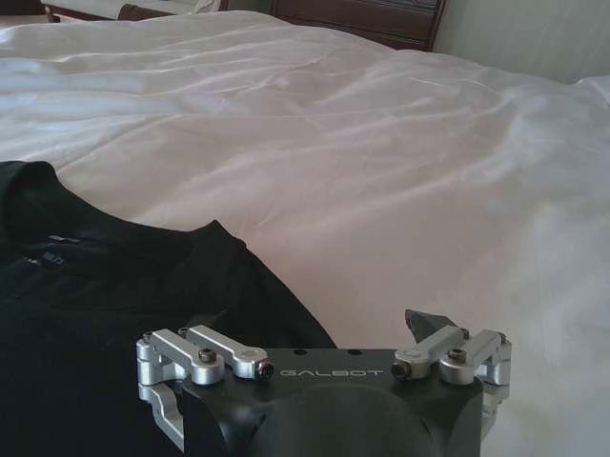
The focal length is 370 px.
Operator: The point at <231, 38> vs the point at <232, 66>, which is nearer the lens?
Robot: Going with the point at <232, 66>.
Operator: how far is it the point at <488, 275> to the point at <231, 38>
Report lengths in cm. Round it.
Robot: Looks like 82 cm.
Operator: Depth-wise, the point at <47, 175> or the point at <378, 55>: which comes first?
Robot: The point at <47, 175> is closest.
